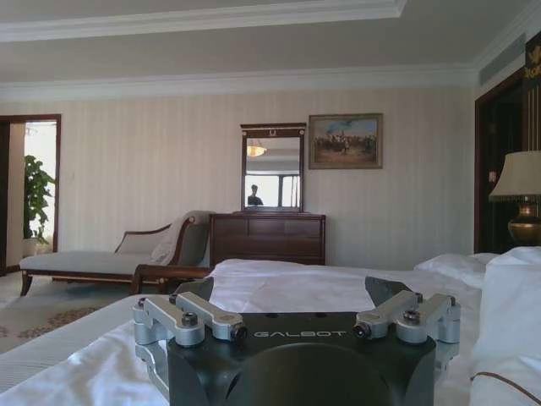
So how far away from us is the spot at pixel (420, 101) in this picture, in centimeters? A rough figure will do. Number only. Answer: 355
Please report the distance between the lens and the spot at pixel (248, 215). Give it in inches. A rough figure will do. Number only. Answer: 130
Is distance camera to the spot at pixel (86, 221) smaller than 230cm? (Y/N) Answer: N.
